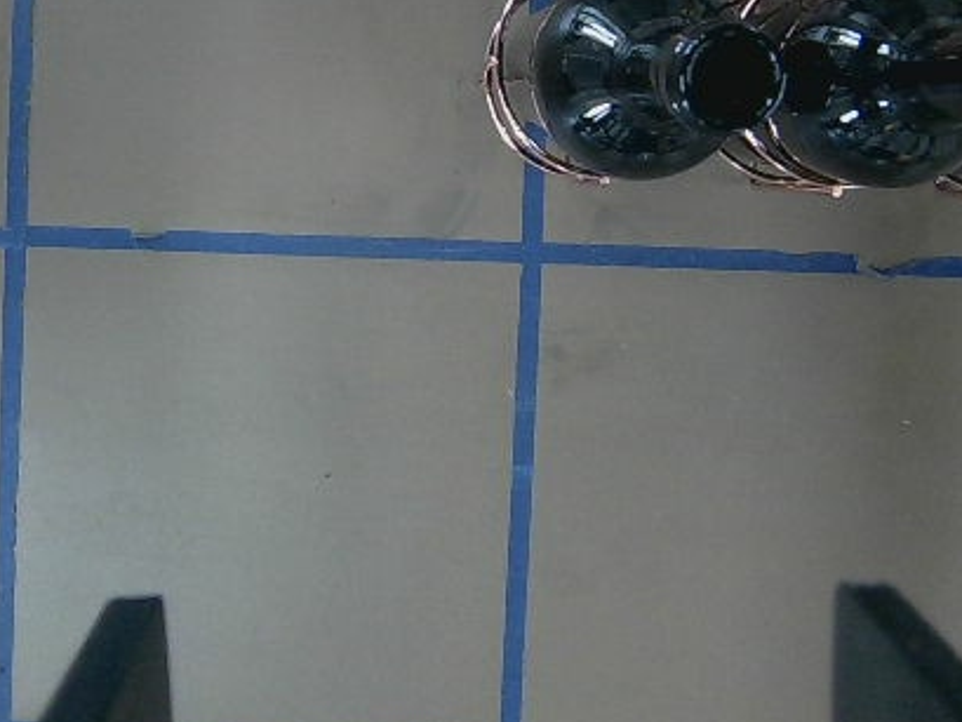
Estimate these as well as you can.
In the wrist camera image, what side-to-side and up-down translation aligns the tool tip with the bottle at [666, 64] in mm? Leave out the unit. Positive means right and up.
(51, 81)

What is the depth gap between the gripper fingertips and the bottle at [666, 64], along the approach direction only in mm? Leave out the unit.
123

